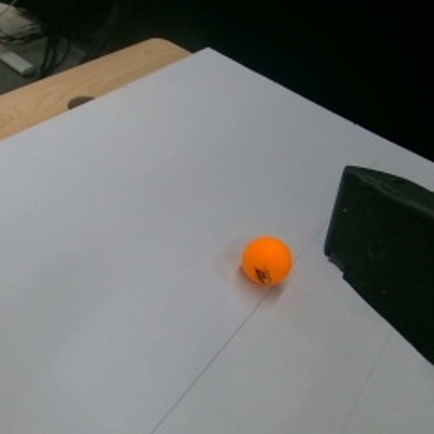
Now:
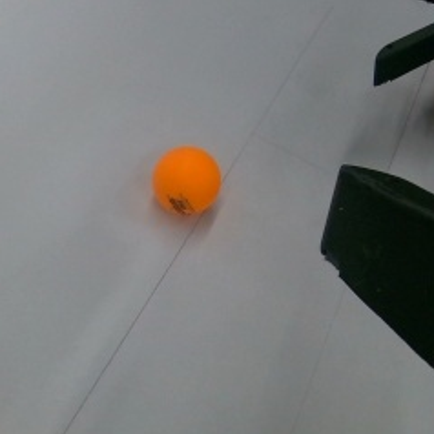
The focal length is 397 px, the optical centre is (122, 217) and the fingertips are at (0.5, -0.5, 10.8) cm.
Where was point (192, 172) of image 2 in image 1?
[274, 253]
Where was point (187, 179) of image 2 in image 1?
[270, 258]
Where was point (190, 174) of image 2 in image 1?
[272, 254]
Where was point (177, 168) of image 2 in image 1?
[263, 249]
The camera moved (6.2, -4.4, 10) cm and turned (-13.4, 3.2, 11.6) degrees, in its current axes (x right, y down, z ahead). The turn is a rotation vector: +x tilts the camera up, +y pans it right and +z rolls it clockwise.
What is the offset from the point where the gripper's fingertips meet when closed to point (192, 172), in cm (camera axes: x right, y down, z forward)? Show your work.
Match in image 1: (274, 253)
Lens distortion: small
Without the rotation = (274, 253) rotated by (13.4, -3.2, -11.6) degrees = (246, 131)
Disparity in x = 246 - 192 = 54 px
Pixels from centre = 246 - 122 = 124 px
Depth = (focal length · move right - pixels from centre · move ahead) / disparity = (397 · 6.2 - 124 · 10) / 54 = (2461.4 - 1240) / 54 = 1221.4 / 54 = 22.6 cm
Right of the camera = (x - centre x) · depth / focal length = (192 - 122) · 22.6 / 397 = 4.0 cm
Down from the camera = (y - centre y) · depth / focal length = (172 - 217) · 22.6 / 397 = -2.6 cm
From the fingertips = (right, down, depth) - fingertips = (4.0, -2.6, 22.6) - (0.5, -0.5, 10.8) = (3.5, -2.1, 11.8) cm
Between the fingers? no
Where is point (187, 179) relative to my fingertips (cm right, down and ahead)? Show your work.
Match in image 1: (270, 258)
Lens distortion: small
Without the rotation = (270, 258) rotated by (13.4, -3.2, -11.6) degrees = (243, 137)
Disparity in x = 243 - 187 = 56 px
Pixels from centre = 243 - 122 = 121 px
Depth = (focal length · move right - pixels from centre · move ahead) / disparity = (397 · 6.2 - 121 · 10) / 56 = (2461.4 - 1210) / 56 = 1251.4 / 56 = 22.3 cm
Right of the camera = (x - centre x) · depth / focal length = (187 - 122) · 22.3 / 397 = 3.7 cm
Down from the camera = (y - centre y) · depth / focal length = (179 - 217) · 22.3 / 397 = -2.1 cm
From the fingertips = (right, down, depth) - fingertips = (3.7, -2.1, 22.3) - (0.5, -0.5, 10.8) = (3.2, -1.6, 11.5) cm
Between the fingers? no
